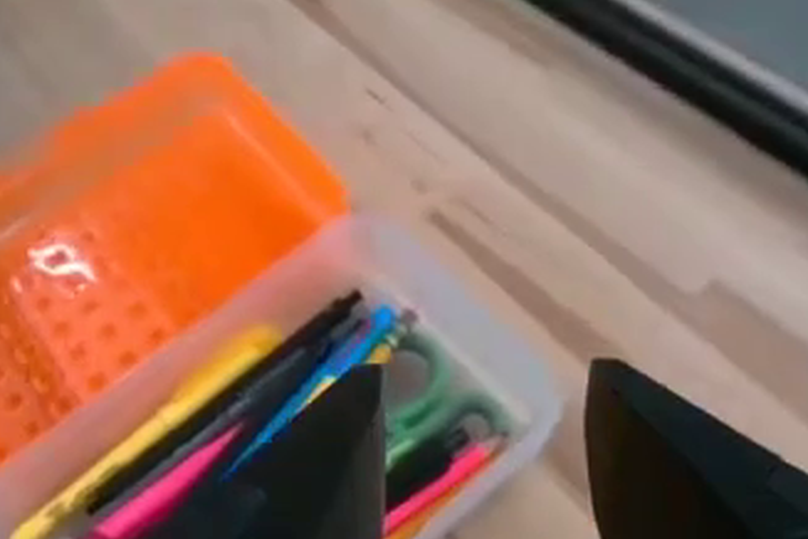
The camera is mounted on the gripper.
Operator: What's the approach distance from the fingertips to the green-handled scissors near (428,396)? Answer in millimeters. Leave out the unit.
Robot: 182
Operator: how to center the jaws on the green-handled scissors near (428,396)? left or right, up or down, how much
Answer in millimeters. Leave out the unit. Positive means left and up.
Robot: [1, -108]
